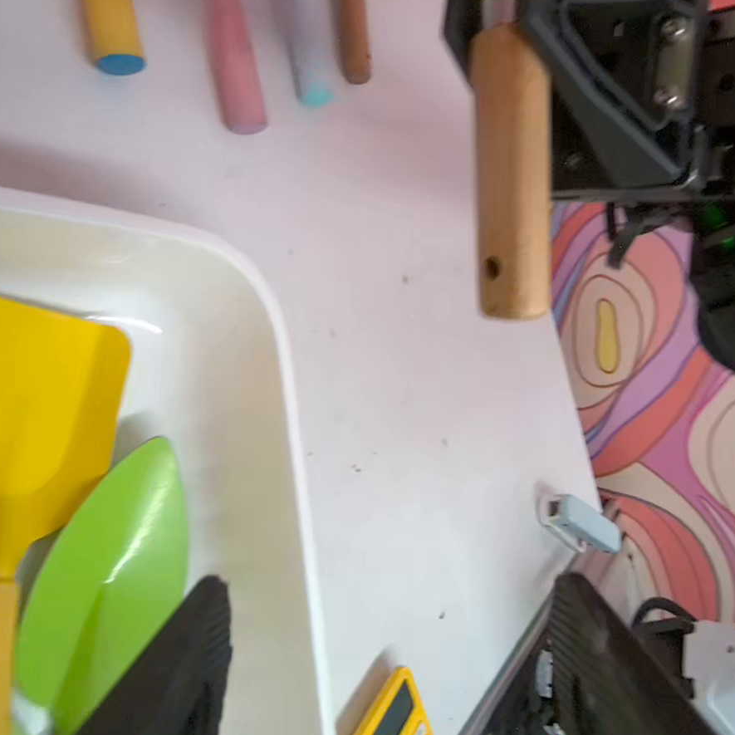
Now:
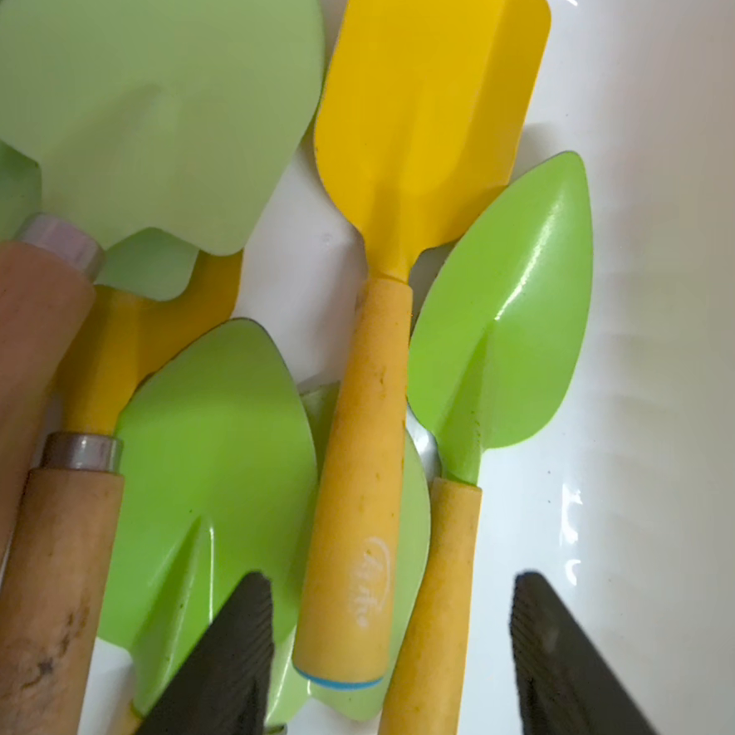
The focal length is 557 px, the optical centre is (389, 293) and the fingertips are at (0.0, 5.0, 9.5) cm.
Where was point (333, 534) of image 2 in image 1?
out of view
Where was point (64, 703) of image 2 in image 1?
out of view
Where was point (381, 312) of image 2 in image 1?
out of view
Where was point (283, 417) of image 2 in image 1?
out of view
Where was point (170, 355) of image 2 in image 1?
out of view
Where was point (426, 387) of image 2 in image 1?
[37, 667]
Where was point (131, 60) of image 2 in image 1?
out of view
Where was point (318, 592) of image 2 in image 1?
out of view
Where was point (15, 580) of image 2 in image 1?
out of view
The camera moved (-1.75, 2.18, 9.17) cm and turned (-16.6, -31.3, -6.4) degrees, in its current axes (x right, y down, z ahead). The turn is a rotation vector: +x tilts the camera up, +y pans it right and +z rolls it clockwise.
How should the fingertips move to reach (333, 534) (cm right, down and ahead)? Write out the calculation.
In image 1: out of view, so can't triangulate
Depth: about 14.5 cm
Right of the camera: about -1.5 cm
Down from the camera: about 5.9 cm
From the fingertips = (right, down, depth) - fingertips = (-1.5, 5.9, 14.5) - (0.0, 5.0, 9.5) = (-1.5, 0.9, 5.0) cm
If I closed now, would that point be between the fingertips? no
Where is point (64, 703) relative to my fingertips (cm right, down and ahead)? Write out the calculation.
In image 1: out of view, so can't triangulate
Depth: about 11.9 cm
Right of the camera: about -7.0 cm
Down from the camera: about 8.2 cm
From the fingertips = (right, down, depth) - fingertips = (-7.0, 8.2, 11.9) - (0.0, 5.0, 9.5) = (-7.0, 3.2, 2.4) cm
If I closed now, would that point be between the fingertips? no
